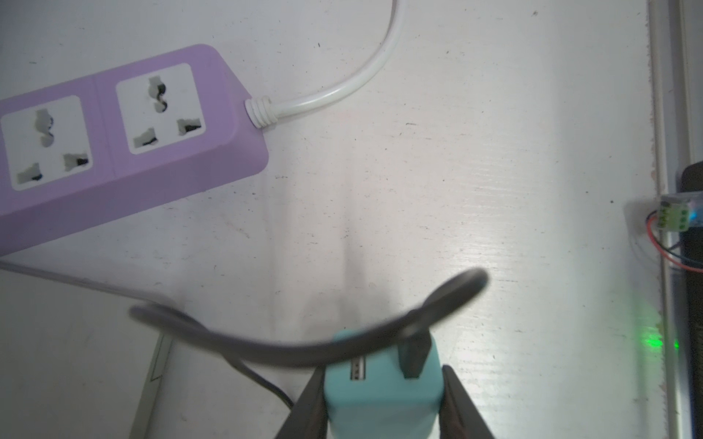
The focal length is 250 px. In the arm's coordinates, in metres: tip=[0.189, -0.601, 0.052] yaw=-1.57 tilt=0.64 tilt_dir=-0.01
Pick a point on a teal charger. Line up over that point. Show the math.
Teal charger: at (382, 404)
Going straight down, the gripper lands at: (367, 370)
Error right in the picture ≈ 0.004 m
Error up in the picture ≈ -0.002 m
Picture right, in the arm's axes = (cos(yaw), sin(yaw)) = (cos(-1.57), sin(-1.57)) = (0.001, -1.000)
Picture up, in the arm's axes = (-sin(yaw), cos(yaw)) = (1.000, 0.001)
Move = error right * picture right + error up * picture up = 0.004 * (0.001, -1.000) + (-0.002) * (1.000, 0.001) = (-0.002, -0.004) m
Goal = tip + move = (0.189, -0.601) + (-0.002, -0.004) = (0.187, -0.605) m
Length of the move = sqrt((-0.002)^2 + (-0.004)^2) = 0.004 m
Lined up to begin with (within 0.02 m)? 0.004 < 0.02, so yes
